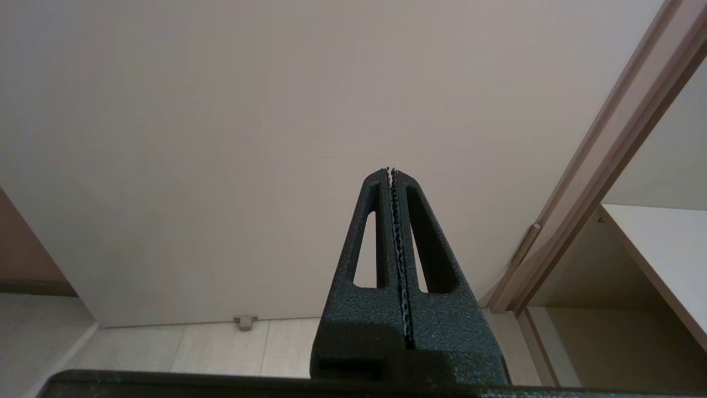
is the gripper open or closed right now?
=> the gripper is closed, with its two fingers pressed together.
What's the distance to the small grey door stop at (244, 321) from the camera position? (Unit: centimetres)
=> Approx. 82.6 cm.
What is the Euclidean distance between the surface at (325, 38) and the surface at (49, 225)? (Unit: centimetres)
=> Approx. 58.6 cm.
What's the z-distance of the surface at (280, 213) from the camera? (Unit: centimetres)
=> Approx. 63.6 cm.
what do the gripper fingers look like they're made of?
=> they seem to be made of black plastic.
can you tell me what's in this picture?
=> a black gripper points toward a large pale door-like panel above a light floor, with a white shelf in a cabinet or closet on the right.
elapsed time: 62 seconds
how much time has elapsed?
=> 62 seconds have elapsed.
Please give distance of the surface at (345, 155) from the small grey door stop at (244, 321). (Unit: centimetres)
=> Approx. 50.3 cm.
